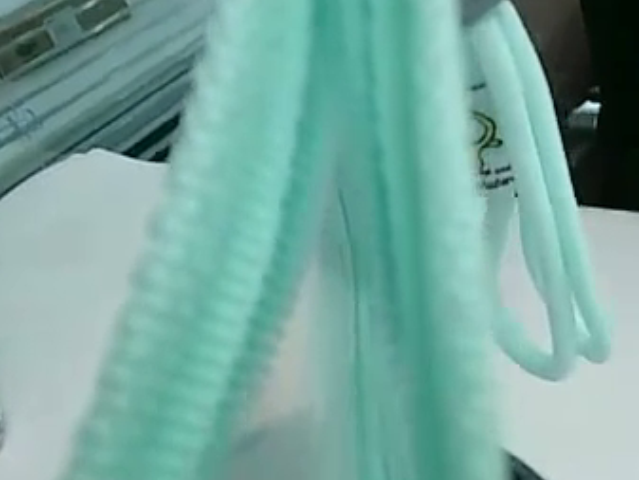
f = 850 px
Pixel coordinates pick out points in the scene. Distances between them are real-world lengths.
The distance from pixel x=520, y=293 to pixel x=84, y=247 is 29.9 centimetres.
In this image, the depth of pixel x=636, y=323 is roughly 39.5 centimetres.
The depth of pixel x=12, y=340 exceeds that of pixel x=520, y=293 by 8.0 centimetres.
